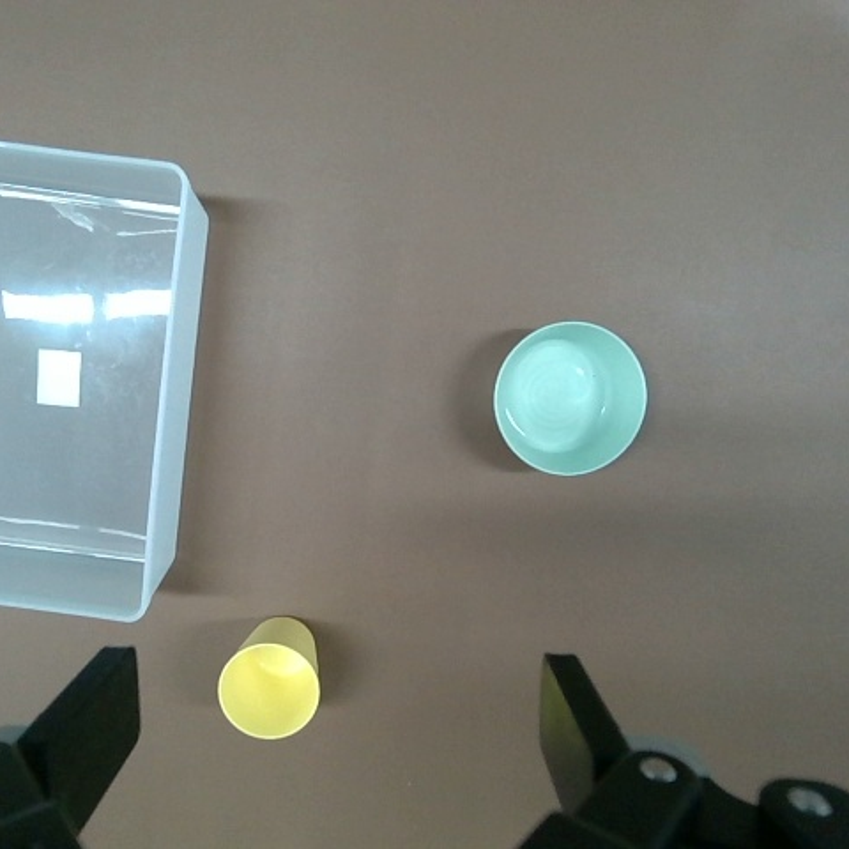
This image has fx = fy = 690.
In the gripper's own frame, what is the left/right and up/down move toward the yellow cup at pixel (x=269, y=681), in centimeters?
8.7 centimeters to the left, then 18.3 centimeters down

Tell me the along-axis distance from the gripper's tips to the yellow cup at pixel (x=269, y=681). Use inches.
15.6 inches

